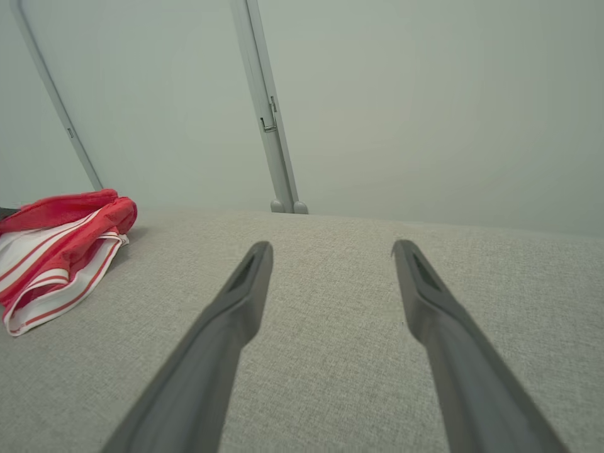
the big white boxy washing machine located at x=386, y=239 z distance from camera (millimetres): big white boxy washing machine not visible
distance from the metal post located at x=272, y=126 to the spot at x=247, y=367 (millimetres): 595
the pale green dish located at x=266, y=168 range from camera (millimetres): no pale green dish in this image
